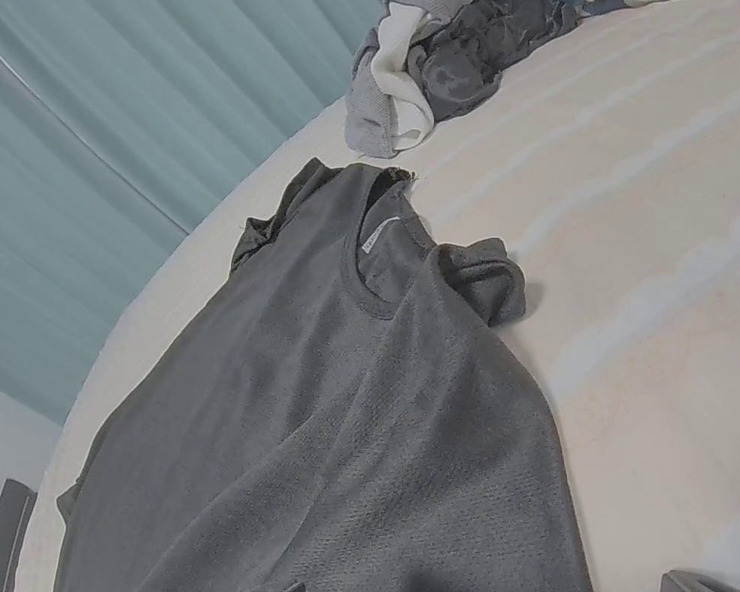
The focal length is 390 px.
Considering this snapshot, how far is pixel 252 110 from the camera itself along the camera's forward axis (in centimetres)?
156.9

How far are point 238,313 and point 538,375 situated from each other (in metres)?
0.30

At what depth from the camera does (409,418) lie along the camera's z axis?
0.13 metres

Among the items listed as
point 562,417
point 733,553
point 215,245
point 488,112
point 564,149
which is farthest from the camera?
point 215,245

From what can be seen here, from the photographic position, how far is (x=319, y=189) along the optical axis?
422 mm

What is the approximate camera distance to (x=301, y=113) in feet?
5.24

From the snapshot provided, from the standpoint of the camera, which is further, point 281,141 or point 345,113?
point 281,141

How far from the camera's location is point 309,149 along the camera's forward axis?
2.626 feet

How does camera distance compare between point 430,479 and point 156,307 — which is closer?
point 430,479

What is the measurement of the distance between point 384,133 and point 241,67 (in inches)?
55.57

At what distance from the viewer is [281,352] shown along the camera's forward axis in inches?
10.22

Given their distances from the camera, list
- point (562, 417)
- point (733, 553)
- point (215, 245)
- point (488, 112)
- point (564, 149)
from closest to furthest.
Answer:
point (733, 553) → point (562, 417) → point (564, 149) → point (488, 112) → point (215, 245)

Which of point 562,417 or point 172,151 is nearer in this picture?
point 562,417

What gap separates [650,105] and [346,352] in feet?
0.77

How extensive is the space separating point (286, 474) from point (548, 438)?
0.12 m

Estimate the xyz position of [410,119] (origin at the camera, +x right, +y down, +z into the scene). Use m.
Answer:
(0.034, -0.176, 0.387)

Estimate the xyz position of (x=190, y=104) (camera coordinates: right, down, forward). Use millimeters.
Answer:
(-731, -771, 1521)

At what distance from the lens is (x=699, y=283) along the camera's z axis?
0.10 meters

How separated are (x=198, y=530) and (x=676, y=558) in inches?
8.28

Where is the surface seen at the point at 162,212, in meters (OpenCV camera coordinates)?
(-0.921, -0.389, 1.720)

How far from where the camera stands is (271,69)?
1499mm

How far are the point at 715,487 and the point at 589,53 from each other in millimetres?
396

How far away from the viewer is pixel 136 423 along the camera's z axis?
40.9 centimetres
